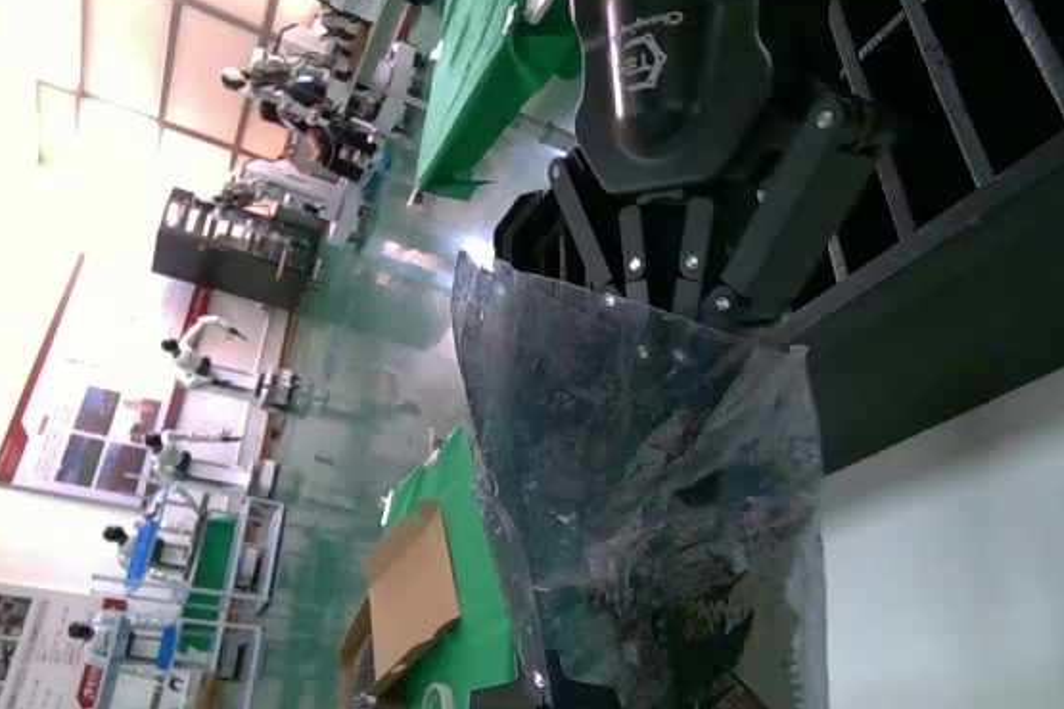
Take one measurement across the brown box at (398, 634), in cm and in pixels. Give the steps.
Physical span ≈ 32.6 cm
Opposite edges: (378, 707), (436, 505)
Span in pixels = √((436 − 378)² + (707 − 505)²) = 210 px
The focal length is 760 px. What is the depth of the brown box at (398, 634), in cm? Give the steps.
Depth = focal length × physical span ÷ span in pixels = 760 × 32.6 ÷ 210 = 118.0 cm
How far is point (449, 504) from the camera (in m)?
1.216
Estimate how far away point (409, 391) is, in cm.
432.1
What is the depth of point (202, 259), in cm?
791.3
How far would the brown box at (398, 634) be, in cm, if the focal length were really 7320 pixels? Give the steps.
Depth = focal length × physical span ÷ span in pixels = 7320 × 32.6 ÷ 210 = 1136.3 cm
